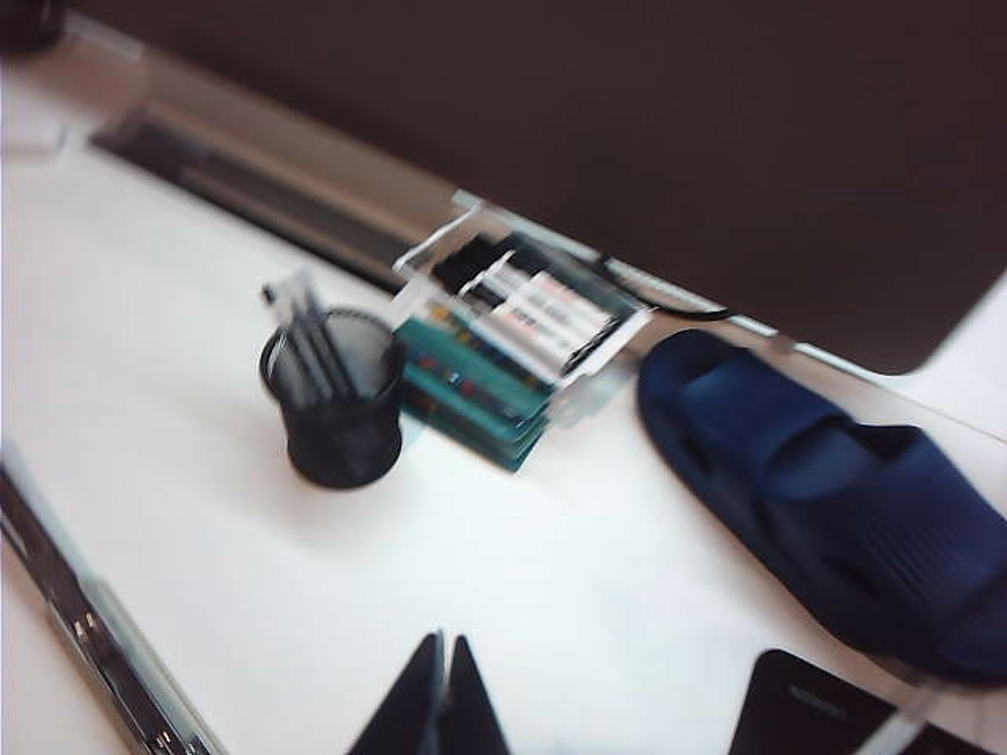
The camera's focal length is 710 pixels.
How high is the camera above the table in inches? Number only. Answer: 18.5
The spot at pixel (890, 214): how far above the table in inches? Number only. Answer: 6.5
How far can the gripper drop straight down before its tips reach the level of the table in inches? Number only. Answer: 14.6
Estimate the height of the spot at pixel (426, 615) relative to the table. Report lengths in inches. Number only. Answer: 0.0
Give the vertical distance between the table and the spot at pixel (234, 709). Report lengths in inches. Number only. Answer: 0.0
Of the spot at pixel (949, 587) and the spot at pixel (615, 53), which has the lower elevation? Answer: spot at pixel (949, 587)
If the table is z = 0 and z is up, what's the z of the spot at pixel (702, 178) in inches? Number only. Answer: 5.4
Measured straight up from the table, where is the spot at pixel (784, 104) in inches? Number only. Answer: 8.4
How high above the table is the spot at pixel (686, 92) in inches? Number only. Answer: 7.8
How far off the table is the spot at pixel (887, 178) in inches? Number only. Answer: 7.4
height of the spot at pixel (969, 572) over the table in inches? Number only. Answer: 3.7
